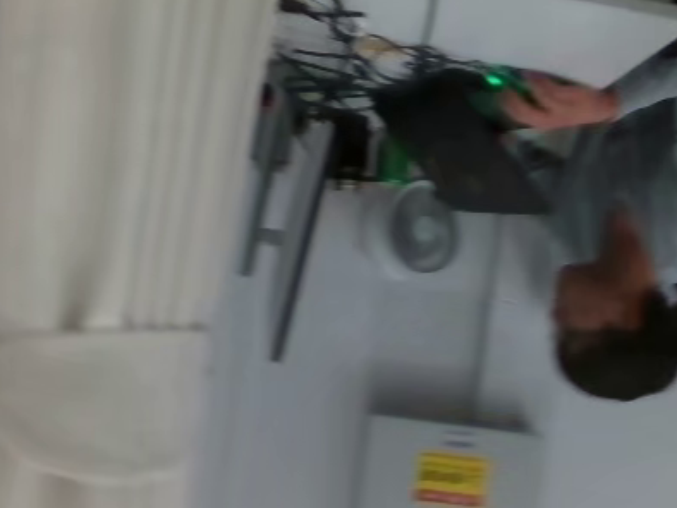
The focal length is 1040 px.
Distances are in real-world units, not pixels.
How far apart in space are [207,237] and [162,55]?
138 millimetres

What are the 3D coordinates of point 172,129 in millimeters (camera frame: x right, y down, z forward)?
(-114, -86, 730)

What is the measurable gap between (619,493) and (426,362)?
28.10 inches

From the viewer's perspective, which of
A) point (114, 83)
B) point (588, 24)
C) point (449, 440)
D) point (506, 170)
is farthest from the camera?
point (449, 440)

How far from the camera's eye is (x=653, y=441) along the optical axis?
3141 millimetres

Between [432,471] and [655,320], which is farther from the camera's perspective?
[432,471]

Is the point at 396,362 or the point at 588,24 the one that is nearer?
the point at 588,24

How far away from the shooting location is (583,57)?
1380mm

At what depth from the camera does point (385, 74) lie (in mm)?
1711

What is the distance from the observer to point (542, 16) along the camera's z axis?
121.6 centimetres

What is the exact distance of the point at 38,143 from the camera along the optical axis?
0.710 meters

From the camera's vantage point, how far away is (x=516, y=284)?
10.340 ft

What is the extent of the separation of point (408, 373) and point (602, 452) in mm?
643

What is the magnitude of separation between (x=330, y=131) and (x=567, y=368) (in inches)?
25.36

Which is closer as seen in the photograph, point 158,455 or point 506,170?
point 158,455

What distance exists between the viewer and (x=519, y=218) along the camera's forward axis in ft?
10.304

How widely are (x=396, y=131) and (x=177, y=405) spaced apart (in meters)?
1.247

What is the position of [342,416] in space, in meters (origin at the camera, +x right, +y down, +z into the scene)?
(0.013, 0.497, 3.179)

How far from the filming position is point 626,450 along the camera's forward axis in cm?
314.6

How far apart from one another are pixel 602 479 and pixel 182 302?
8.623ft

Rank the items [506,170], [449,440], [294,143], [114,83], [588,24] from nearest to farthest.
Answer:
[114,83] → [588,24] → [506,170] → [294,143] → [449,440]

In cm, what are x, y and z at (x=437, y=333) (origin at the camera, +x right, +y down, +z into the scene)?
(30.1, 24.4, 316.3)

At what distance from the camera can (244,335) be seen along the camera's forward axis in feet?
10.454
